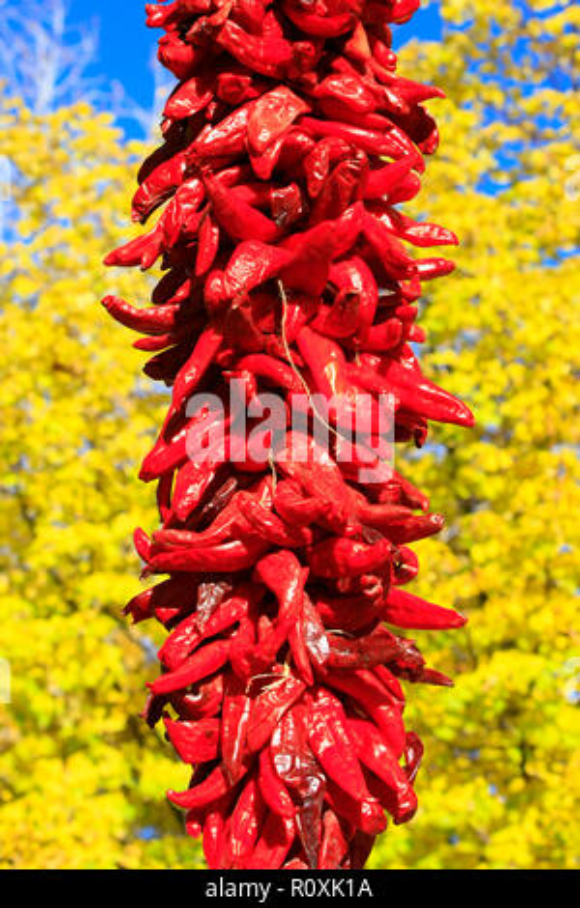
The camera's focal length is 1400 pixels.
> Depth estimate for the red chili pepper seen at (234, 727), please. (Unit: m) Answer in JSON.
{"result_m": 1.23}
